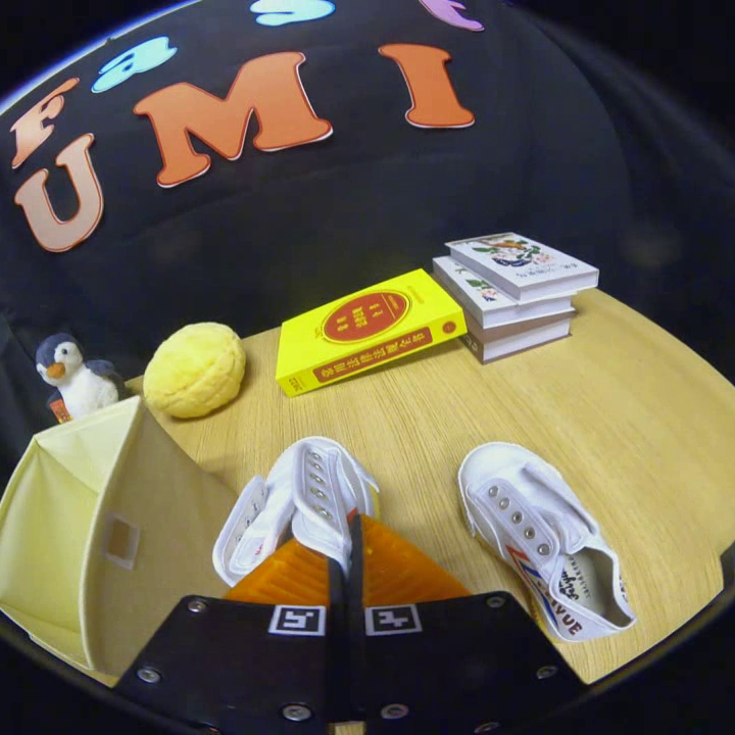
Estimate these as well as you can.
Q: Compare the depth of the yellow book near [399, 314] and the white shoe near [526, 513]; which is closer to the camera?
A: The white shoe
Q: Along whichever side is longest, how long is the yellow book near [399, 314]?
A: 26.0 cm
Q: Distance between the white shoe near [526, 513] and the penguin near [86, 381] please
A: 66.8 cm
